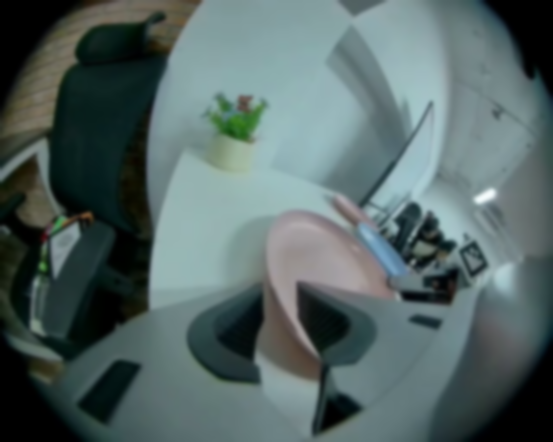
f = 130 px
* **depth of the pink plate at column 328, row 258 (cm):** 18.3
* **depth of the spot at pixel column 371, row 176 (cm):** 115.5
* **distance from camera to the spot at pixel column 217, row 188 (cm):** 22.3
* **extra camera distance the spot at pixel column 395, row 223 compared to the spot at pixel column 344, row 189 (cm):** 91.5
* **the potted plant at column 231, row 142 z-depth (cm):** 25.9
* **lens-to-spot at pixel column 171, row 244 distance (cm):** 10.9
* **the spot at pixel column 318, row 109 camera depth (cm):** 54.4
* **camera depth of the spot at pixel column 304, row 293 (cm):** 8.8
